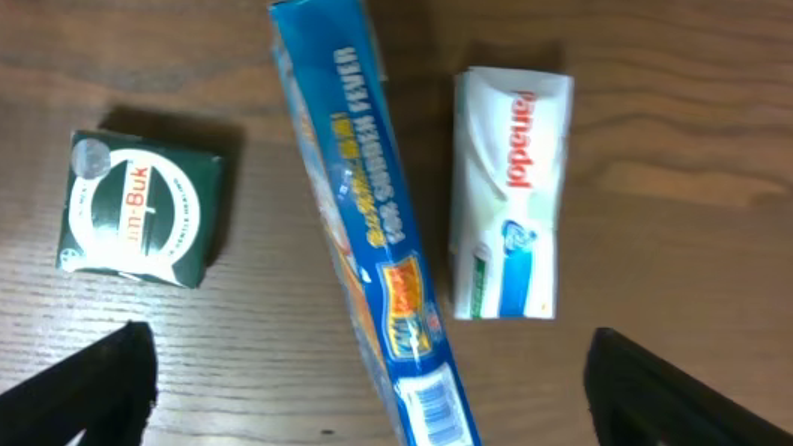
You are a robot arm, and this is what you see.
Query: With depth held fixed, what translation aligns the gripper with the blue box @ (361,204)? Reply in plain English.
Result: 0.3 centimetres to the left and 0.7 centimetres up should do it.
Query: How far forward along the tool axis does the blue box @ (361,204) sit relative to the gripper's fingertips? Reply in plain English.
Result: 5.6 centimetres.
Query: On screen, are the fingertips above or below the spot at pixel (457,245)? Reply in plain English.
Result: In the camera image, the fingertips are below the spot at pixel (457,245).
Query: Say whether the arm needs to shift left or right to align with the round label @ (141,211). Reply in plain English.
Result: It's left for the round label @ (141,211).
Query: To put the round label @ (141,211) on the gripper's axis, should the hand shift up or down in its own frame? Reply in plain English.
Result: To aim directly at the round label @ (141,211), the end effector must shift, in its own frame, down.
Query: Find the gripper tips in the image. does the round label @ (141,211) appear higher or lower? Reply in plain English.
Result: The round label @ (141,211) is higher in the image.
